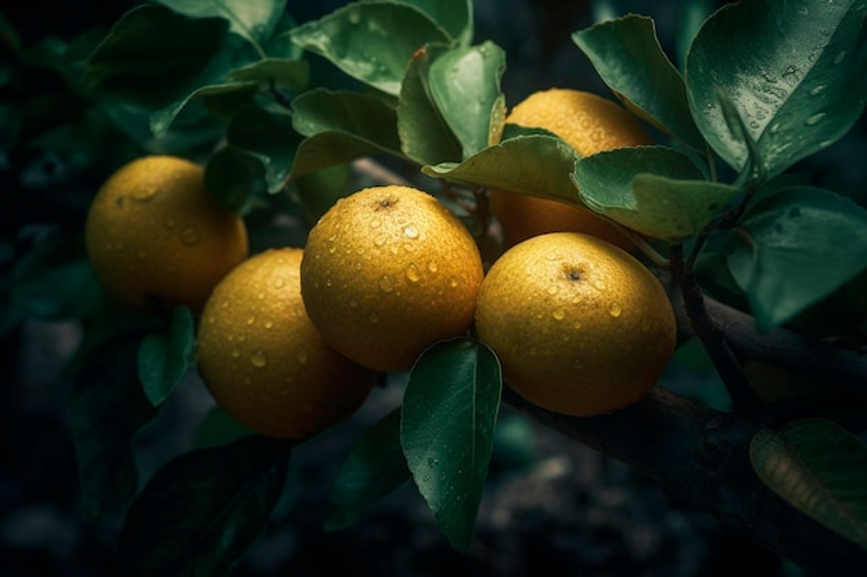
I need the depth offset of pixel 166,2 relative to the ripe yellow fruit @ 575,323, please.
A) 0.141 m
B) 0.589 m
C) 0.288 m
A)
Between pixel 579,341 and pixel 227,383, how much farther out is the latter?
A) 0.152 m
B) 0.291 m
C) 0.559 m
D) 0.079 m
D)
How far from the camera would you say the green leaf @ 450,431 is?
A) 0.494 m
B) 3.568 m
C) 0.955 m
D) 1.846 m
A)
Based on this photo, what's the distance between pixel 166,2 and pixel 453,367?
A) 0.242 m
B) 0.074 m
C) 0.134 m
A)
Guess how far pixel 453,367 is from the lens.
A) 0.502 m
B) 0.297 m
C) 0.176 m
A)
